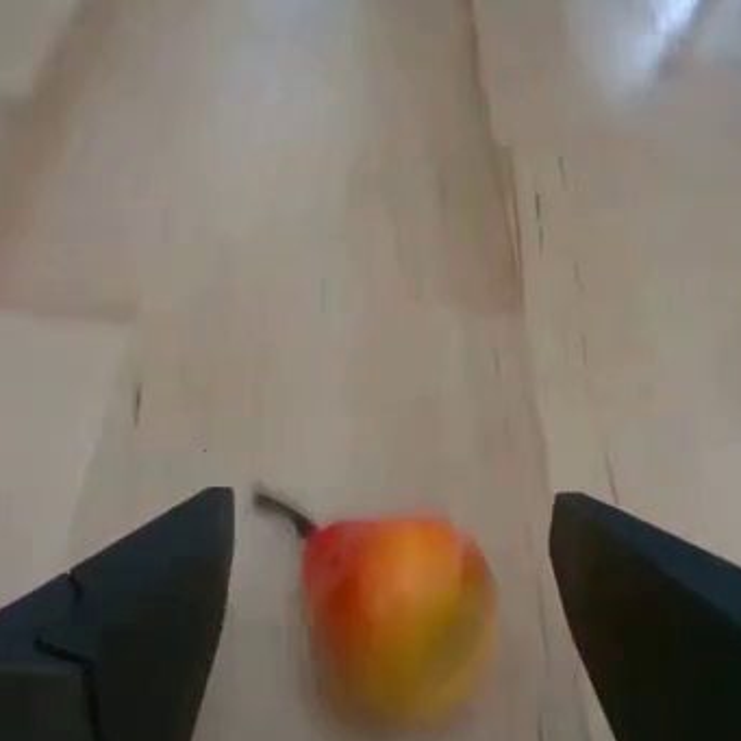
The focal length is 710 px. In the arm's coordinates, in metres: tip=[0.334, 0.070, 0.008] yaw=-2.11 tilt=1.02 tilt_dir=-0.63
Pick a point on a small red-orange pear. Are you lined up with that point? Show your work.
Small red-orange pear: at (396, 572)
Where the gripper would land if it went straight down: (407, 516)
Error right in the picture ≈ -0.002 m
Error up in the picture ≈ -0.009 m
Picture right, in the arm's axes = (cos(yaw), sin(yaw)) = (cos(-2.11), sin(-2.11)) = (-0.513, -0.858)
Picture up, in the arm's axes = (-sin(yaw), cos(yaw)) = (0.858, -0.513)
Move = error right · picture right + error up · picture up = -0.002 · (-0.513, -0.858) + (-0.009) · (0.858, -0.513) = (-0.007, 0.006) m
New position = tip + move = (0.334, 0.070) + (-0.007, 0.006) = (0.327, 0.076) m
Distance to move = √((-0.007)² + 0.006²) = 0.009 m
Lined up (within 0.02 m)? 0.009 < 0.02, so yes
